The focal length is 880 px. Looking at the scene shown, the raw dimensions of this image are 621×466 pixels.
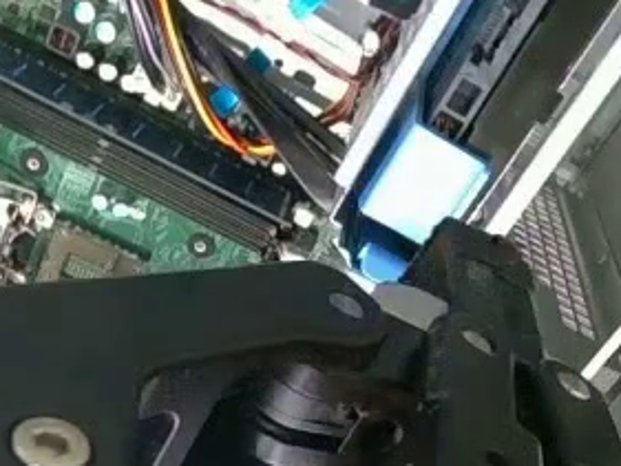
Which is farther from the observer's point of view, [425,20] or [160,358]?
[425,20]

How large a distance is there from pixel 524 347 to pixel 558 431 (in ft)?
0.069

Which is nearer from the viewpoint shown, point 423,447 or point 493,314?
point 423,447

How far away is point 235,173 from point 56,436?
28.1 centimetres

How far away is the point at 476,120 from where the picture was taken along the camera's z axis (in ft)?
0.681

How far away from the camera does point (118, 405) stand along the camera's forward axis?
3.24 inches

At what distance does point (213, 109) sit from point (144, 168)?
54 mm

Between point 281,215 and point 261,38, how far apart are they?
0.076m

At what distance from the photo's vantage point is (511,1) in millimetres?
194

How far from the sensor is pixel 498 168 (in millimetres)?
212

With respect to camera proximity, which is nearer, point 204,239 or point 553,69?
point 553,69

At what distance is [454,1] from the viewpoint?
20.2 cm

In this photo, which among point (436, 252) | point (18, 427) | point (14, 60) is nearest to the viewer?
point (18, 427)

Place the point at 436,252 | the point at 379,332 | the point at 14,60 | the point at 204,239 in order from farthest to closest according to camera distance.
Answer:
the point at 204,239 > the point at 14,60 > the point at 436,252 > the point at 379,332

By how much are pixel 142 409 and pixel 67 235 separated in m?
0.315

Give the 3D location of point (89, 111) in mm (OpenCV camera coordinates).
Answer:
(-80, -44, 340)

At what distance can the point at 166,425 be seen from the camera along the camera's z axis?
99mm

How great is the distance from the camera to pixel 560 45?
19.7 cm

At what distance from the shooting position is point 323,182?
0.968ft

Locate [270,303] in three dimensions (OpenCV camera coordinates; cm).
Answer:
(-0.5, 0.9, 10.9)

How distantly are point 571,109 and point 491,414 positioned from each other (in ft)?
0.390

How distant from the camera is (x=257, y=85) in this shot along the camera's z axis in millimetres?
300

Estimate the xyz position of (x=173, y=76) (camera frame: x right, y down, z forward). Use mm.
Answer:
(-46, -53, 313)
